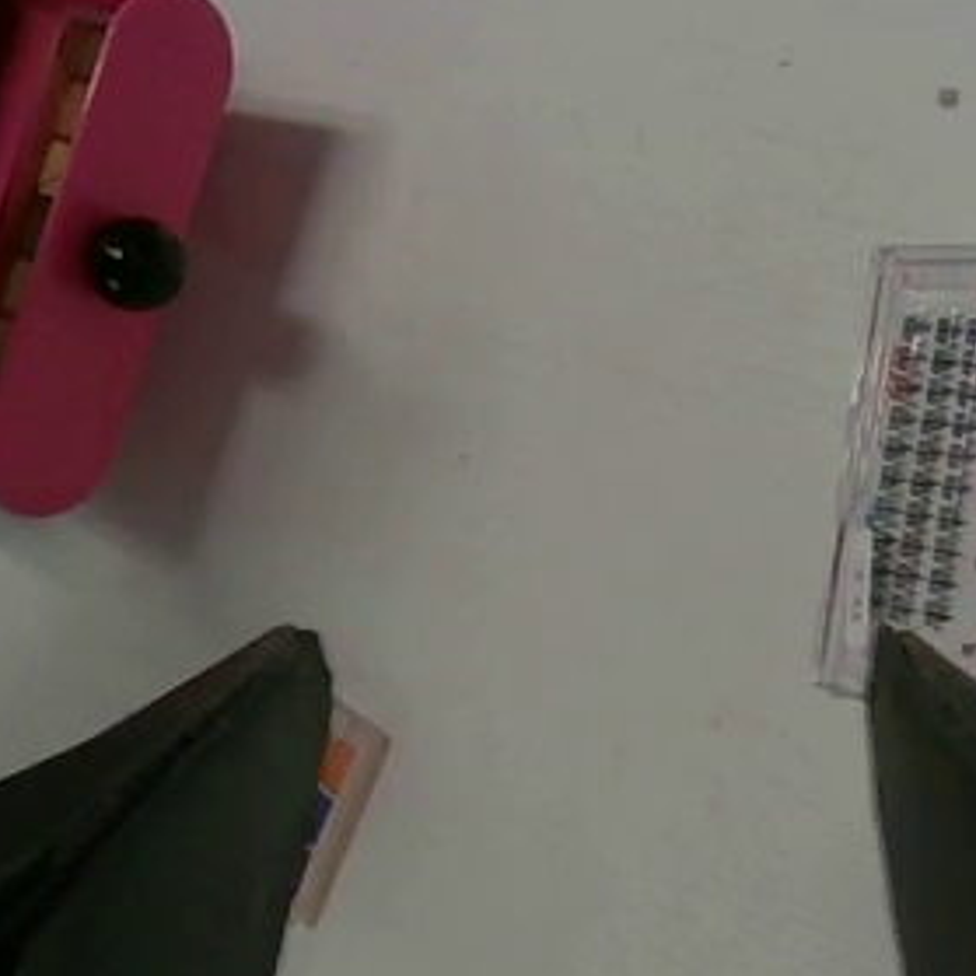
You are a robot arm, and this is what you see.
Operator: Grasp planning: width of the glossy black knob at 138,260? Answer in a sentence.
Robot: The span of the glossy black knob at 138,260 from edge to edge is 3 centimetres.
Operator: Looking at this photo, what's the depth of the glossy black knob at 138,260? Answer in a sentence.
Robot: The depth of the glossy black knob at 138,260 is 43 centimetres.
